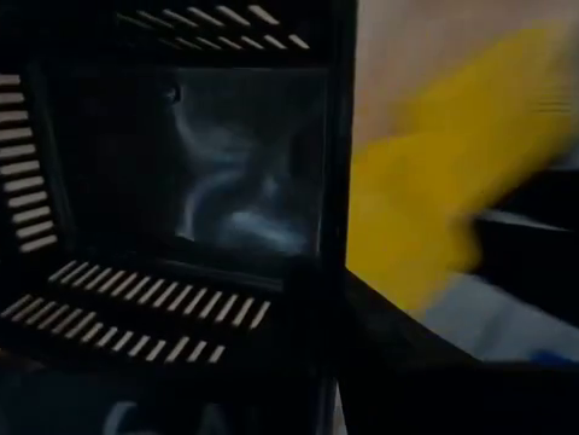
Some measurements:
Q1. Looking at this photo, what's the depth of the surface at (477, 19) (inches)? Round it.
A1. 14 in

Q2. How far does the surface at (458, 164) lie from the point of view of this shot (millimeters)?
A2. 396 mm

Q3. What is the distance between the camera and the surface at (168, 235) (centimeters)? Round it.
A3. 28 cm

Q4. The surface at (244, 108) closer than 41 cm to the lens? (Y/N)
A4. Y

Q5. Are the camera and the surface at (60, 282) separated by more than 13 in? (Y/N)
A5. N

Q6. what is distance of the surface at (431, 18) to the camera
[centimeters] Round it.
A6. 34 cm

